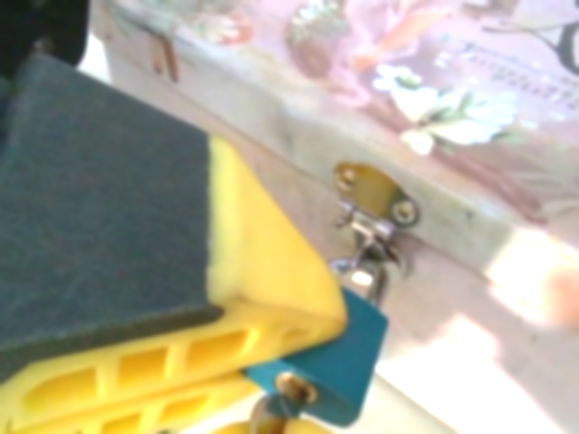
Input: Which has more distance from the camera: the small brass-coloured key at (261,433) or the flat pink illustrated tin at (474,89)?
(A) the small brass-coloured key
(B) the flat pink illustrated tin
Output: (B) the flat pink illustrated tin
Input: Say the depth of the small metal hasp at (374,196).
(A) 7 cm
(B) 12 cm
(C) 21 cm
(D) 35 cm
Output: (B) 12 cm
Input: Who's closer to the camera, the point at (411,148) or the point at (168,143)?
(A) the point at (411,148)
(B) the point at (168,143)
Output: (B) the point at (168,143)
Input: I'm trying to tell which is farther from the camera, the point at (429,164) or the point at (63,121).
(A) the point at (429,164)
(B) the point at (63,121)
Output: (A) the point at (429,164)
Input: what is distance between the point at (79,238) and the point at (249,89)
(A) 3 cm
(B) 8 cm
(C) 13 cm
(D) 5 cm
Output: (B) 8 cm
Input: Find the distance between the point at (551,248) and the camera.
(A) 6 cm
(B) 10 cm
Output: (B) 10 cm
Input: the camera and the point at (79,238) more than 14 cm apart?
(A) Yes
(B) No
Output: (B) No
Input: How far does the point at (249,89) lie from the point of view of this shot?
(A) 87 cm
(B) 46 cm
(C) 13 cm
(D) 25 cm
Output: (C) 13 cm
